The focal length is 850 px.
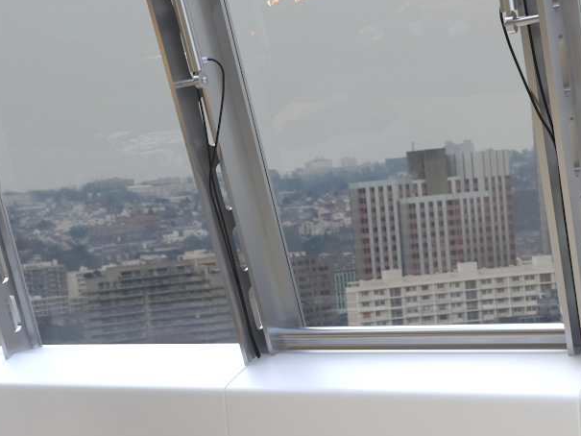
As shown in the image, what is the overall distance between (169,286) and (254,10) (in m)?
1.51

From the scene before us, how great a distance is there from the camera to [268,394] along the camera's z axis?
3612 mm

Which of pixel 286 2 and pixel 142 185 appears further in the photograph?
pixel 142 185

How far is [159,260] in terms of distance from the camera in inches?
172

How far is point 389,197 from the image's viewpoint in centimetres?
364

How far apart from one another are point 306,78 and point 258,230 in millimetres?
724

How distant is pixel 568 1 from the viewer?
9.91 ft

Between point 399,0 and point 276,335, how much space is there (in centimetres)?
160

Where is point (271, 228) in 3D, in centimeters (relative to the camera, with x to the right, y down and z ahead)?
(-9, 5, 394)

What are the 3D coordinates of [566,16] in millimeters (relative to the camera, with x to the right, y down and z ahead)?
(985, -719, 3037)

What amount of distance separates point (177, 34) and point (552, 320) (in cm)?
197

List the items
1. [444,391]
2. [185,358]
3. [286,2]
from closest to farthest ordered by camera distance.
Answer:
[444,391] < [286,2] < [185,358]

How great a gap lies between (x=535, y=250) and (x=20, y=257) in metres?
2.90

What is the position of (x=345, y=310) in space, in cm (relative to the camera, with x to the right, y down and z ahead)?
(25, 43, 394)

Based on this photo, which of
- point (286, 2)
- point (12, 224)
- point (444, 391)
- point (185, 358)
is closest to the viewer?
point (444, 391)

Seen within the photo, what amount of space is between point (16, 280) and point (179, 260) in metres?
1.16

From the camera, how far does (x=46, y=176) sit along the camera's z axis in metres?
4.56

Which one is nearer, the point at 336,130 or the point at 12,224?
the point at 336,130

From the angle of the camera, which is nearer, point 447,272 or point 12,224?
point 447,272

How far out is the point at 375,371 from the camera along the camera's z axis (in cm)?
353

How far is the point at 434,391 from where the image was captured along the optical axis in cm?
324

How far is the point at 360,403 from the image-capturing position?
339 cm

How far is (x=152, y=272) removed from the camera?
4.43 meters
